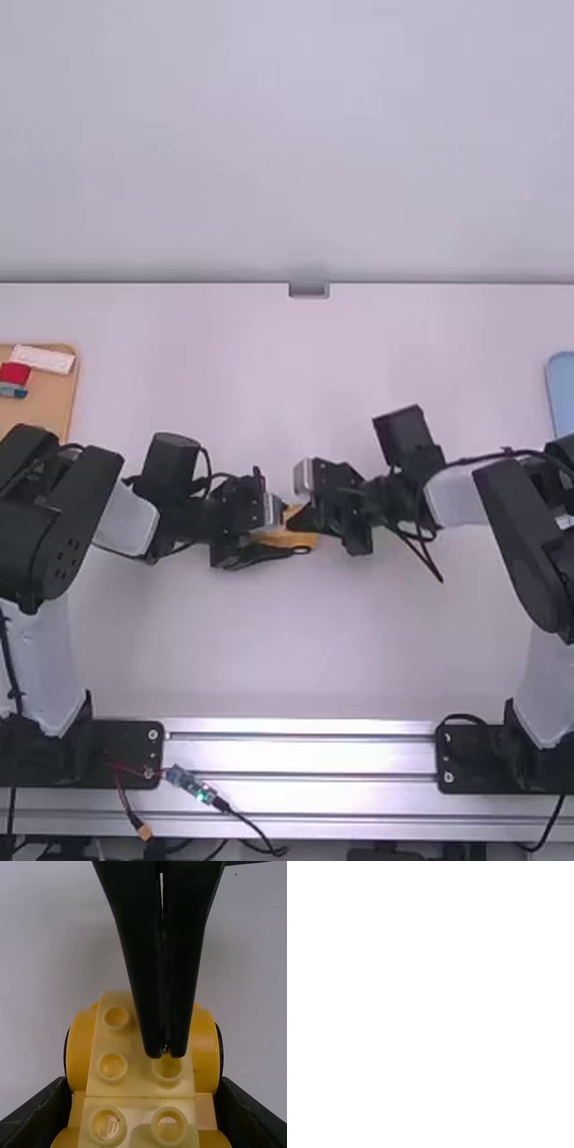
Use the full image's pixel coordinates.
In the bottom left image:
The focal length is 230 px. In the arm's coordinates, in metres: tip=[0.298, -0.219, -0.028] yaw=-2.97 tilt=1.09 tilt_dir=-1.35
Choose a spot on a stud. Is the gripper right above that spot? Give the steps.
Stud: at (169, 1067)
Going straight down, the gripper lands at: (140, 1091)
Gap right in the picture ~ 0.012 m
Gap up in the picture ~ -0.002 m
Picture right, in the arm's axes = (cos(yaw), sin(yaw)) = (cos(-2.97), sin(-2.97)) = (-0.985, -0.171)
Picture up, in the arm's axes = (-sin(yaw), cos(yaw)) = (0.171, -0.985)
Move = gap right * picture right + gap up * picture up = 0.012 * (-0.985, -0.171) + (-0.002) * (0.171, -0.985) = (-0.012, 0.000) m
Goal = tip + move = (0.298, -0.219) + (-0.012, 0.000) = (0.286, -0.219) m
Distance to move = sqrt((-0.012)**2 + 0.000**2) = 0.012 m
Lined up (within 0.02 m)? 0.012 < 0.02, so yes
